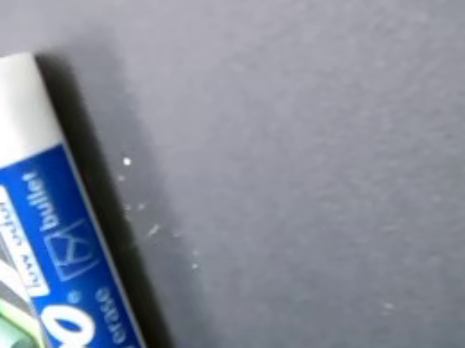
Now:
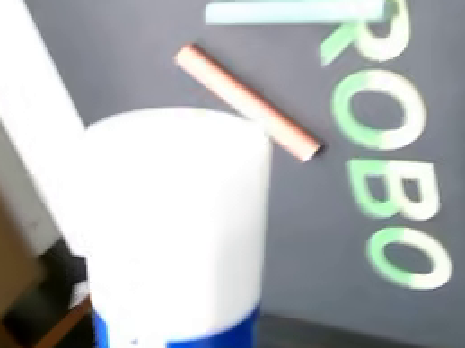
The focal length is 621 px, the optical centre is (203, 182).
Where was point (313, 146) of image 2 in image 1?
out of view
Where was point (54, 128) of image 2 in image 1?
out of view
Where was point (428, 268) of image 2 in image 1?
out of view
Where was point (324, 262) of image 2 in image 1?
out of view
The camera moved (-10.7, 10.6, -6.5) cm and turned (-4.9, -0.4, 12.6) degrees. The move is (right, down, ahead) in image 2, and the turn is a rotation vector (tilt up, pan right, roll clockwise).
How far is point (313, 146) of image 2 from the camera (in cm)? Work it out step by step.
Match in image 1: out of view, so can't triangulate
Depth ≈ 29.1 cm
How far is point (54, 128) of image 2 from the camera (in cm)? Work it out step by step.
Match in image 1: out of view, so can't triangulate
Depth ≈ 41.0 cm
